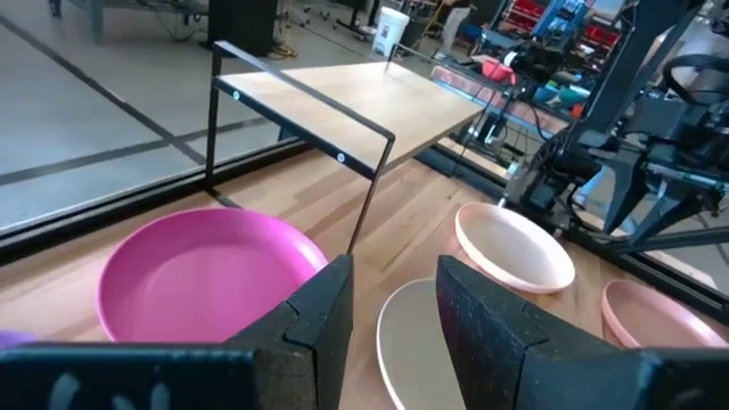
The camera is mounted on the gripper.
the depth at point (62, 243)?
32.8 cm
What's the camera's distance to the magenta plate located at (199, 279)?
34.2 cm
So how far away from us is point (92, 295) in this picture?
29.9 cm
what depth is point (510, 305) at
7.3 cm
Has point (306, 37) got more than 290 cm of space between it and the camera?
yes
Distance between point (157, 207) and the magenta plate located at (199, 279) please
11.6 cm
